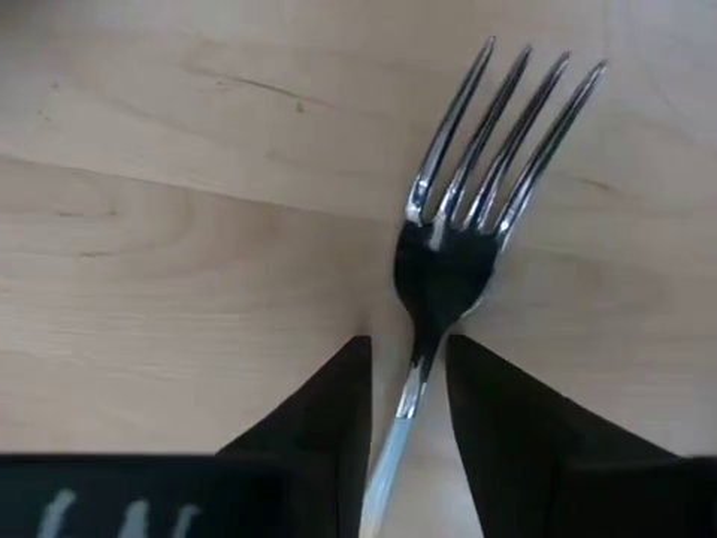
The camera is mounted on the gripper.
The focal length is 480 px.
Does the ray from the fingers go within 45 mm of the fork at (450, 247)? Yes
